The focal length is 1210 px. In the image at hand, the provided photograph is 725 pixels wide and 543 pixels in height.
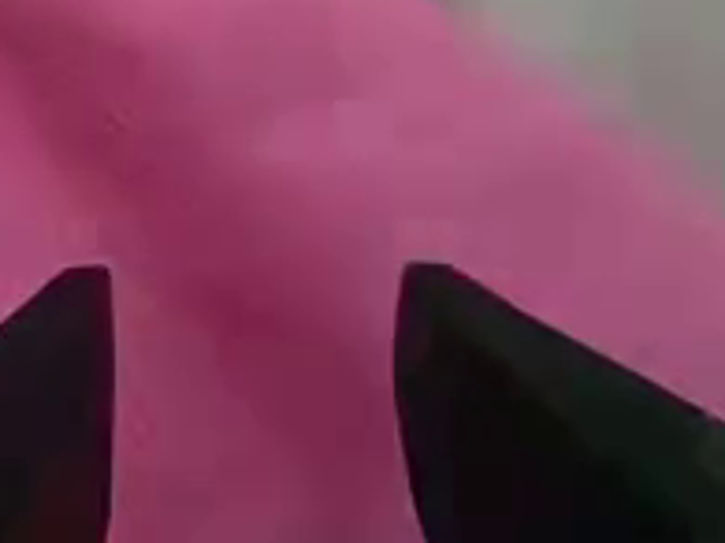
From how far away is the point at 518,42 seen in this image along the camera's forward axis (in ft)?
0.47

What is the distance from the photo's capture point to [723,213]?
140mm

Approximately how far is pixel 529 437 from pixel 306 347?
0.05 metres

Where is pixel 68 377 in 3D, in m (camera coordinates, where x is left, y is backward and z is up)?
(0.019, -0.079, -0.007)

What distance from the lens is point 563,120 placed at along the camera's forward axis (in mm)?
137

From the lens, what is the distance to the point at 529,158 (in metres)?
0.14

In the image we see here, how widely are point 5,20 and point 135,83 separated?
18 mm

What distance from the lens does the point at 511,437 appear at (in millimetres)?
84

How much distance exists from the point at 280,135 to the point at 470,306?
4.4cm

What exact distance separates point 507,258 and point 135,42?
0.05m

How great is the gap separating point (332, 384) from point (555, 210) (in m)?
0.03

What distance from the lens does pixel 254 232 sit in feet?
0.44

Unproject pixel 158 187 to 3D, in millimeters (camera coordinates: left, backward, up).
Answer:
(23, -133, 9)

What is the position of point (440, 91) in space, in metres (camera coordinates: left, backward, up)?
(-0.008, -0.135, 0.020)

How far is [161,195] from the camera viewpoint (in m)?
0.13

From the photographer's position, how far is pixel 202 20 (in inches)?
5.24

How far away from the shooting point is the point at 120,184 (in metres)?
0.13
